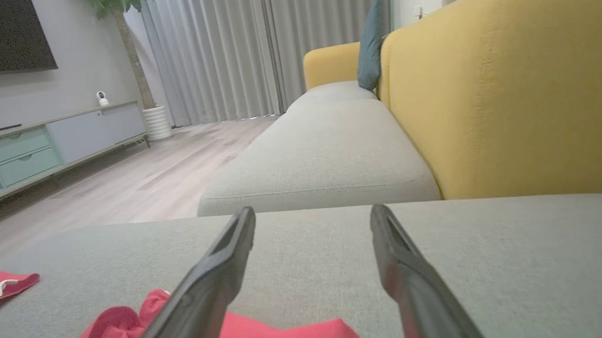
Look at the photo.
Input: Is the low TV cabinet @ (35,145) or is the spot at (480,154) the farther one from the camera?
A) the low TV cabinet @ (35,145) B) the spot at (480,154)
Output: A)
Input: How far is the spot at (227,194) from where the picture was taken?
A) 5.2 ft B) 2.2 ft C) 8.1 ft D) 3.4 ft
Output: B)
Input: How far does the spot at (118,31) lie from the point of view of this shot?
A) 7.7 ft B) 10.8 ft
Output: B)
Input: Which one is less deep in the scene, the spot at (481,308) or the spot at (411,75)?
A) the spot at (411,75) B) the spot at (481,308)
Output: B)
